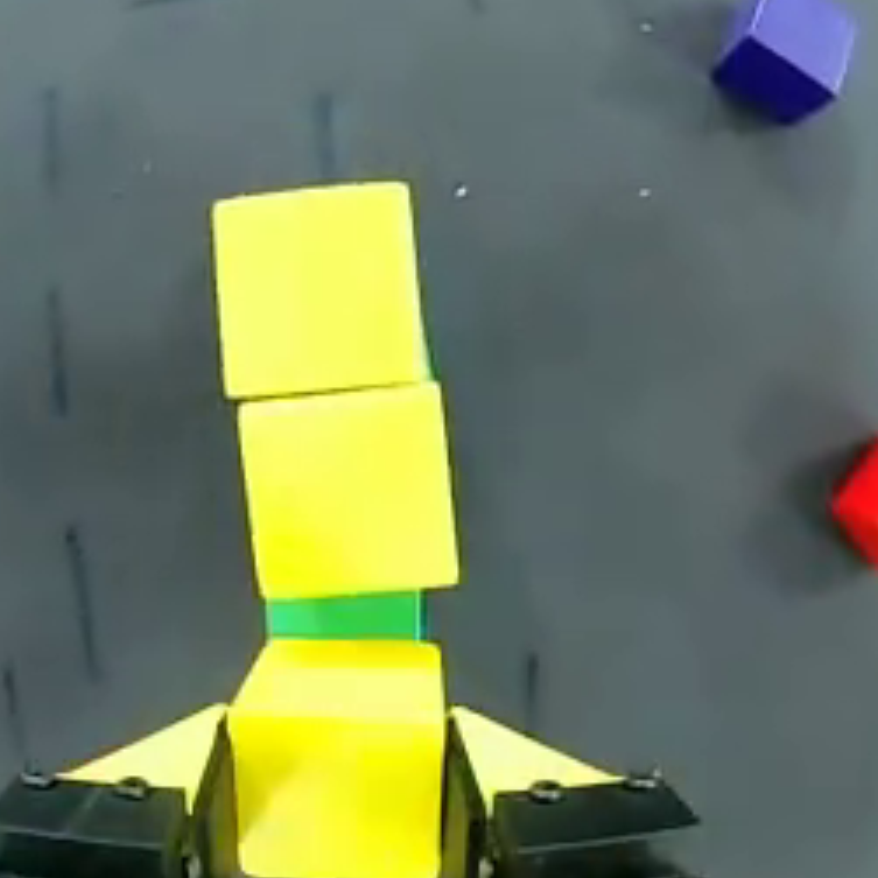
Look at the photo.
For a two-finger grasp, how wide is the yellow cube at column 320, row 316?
30 mm.
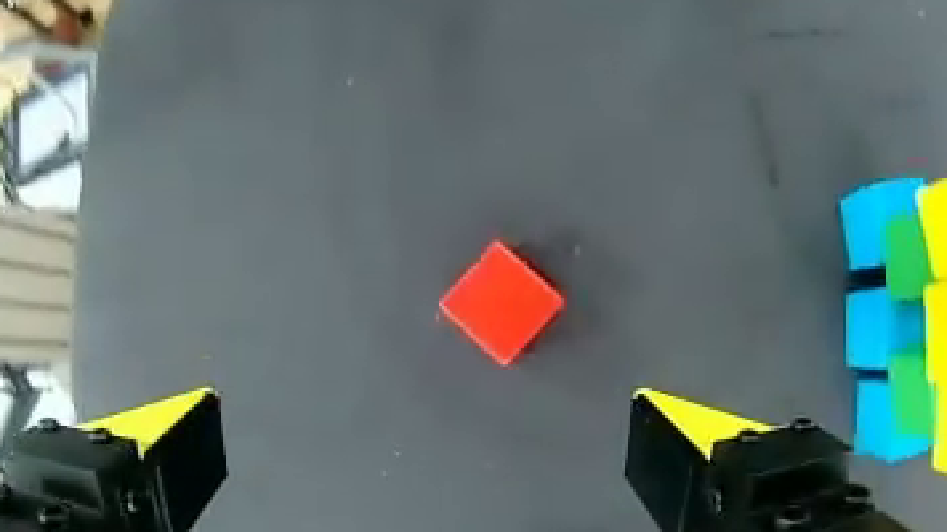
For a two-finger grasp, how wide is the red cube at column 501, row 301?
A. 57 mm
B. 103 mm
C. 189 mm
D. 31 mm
D
